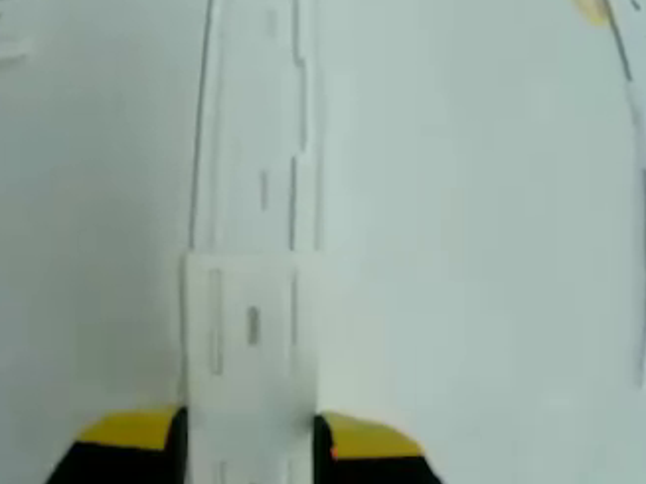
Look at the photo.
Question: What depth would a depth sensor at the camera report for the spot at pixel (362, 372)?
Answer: Depth: 135 millimetres.

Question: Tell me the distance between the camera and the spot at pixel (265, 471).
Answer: About 126 millimetres from the camera.

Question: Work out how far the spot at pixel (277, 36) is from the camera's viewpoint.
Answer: About 132 millimetres.

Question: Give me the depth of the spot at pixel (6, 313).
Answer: Looks like 108 millimetres.

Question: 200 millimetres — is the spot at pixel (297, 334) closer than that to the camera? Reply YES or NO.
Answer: YES.

